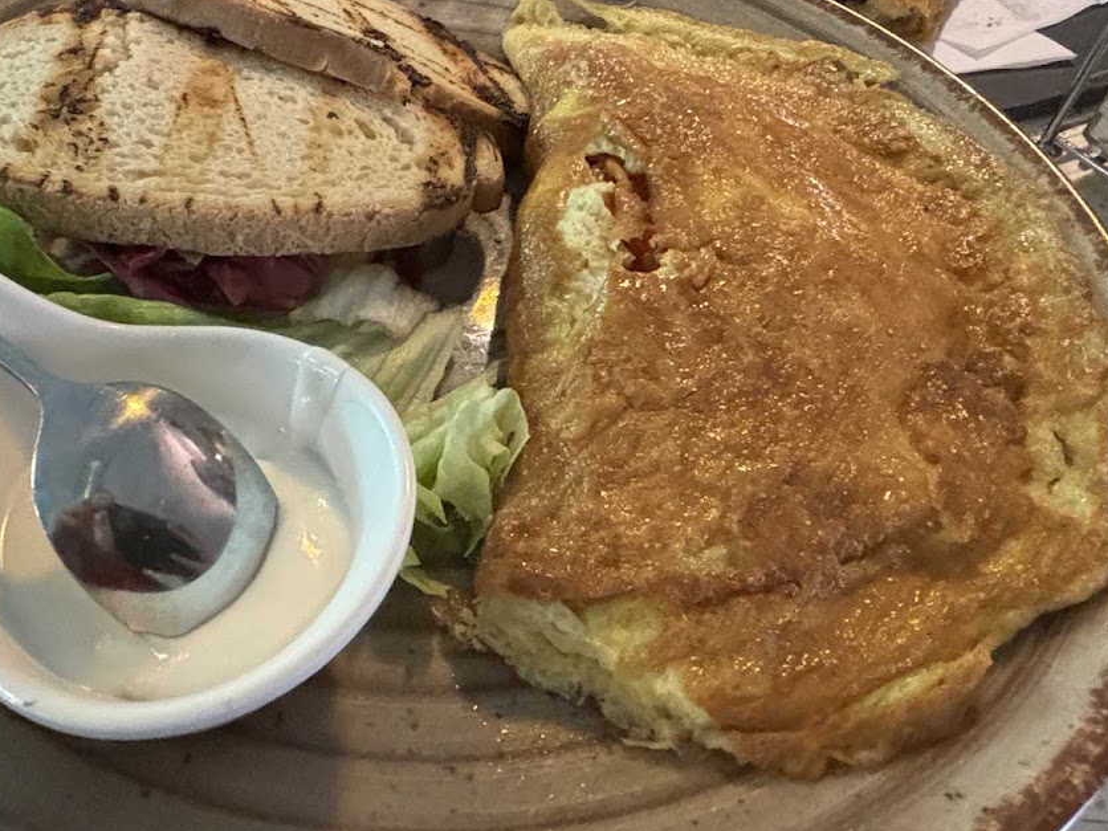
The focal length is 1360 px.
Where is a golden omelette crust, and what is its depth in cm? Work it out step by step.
Location: (781, 395)
Edge pixels: (679, 20), (876, 758)
Size in pixels = sqrt((876 - 679)^2 + (758 - 20)^2) = 764 px
Actual size ≈ 15.8 cm
Distance from the camera = focal length * actual size / size in pixels = 1360 * 15.8 / 764 = 28.1 cm
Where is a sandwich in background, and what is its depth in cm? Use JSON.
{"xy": [212, 123], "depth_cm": 31.9}
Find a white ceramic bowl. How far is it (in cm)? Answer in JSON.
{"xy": [16, 554], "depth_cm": 25.3}
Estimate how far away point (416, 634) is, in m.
0.265
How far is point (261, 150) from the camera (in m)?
0.316
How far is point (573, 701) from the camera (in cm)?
25.6
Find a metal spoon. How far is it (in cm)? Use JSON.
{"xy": [94, 438], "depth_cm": 25.1}
